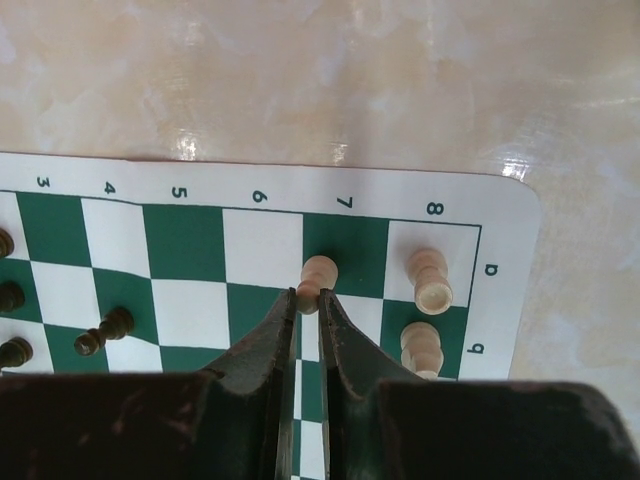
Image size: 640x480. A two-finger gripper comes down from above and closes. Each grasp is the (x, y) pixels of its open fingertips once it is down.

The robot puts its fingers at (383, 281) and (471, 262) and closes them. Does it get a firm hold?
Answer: Yes

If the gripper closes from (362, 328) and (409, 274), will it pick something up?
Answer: No

